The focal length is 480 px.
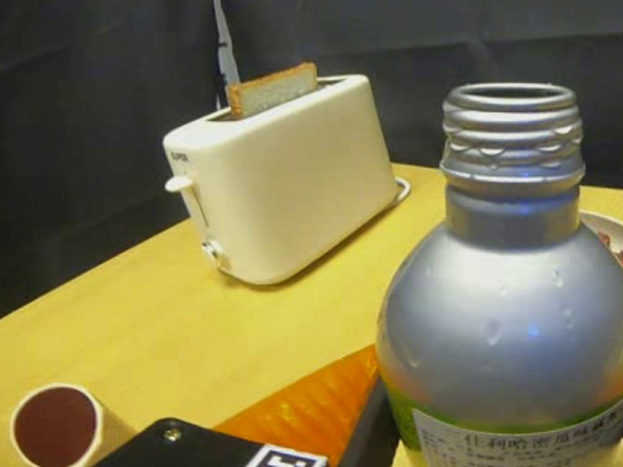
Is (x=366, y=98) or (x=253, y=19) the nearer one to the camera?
(x=366, y=98)

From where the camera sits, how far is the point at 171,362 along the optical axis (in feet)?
1.247

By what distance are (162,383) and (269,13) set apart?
777mm

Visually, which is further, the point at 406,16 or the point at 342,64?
the point at 342,64

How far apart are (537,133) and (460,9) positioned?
594mm

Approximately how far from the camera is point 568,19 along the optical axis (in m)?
0.452

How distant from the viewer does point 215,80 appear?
1054 millimetres

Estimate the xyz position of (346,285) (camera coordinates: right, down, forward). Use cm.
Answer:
(2.8, 5.0, 41.1)

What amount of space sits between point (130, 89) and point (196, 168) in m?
0.656

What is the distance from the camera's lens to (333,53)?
764 millimetres

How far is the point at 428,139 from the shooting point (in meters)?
0.698

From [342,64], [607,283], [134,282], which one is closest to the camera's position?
[607,283]

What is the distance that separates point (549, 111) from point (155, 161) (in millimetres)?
1042

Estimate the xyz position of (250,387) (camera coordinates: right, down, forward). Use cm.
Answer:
(-5.2, 12.2, 32.2)

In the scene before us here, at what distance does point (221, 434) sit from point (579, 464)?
0.279 ft

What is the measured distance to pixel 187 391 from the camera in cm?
34.2

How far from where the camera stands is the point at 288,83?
476mm

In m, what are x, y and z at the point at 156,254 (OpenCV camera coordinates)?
(-0.205, 0.037, 0.601)

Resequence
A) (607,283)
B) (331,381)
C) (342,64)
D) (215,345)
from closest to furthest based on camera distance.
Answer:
(607,283), (331,381), (215,345), (342,64)

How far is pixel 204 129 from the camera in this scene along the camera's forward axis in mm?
424

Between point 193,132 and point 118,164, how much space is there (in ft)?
2.104

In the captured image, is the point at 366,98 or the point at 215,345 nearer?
the point at 215,345

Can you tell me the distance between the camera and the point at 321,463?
87 mm
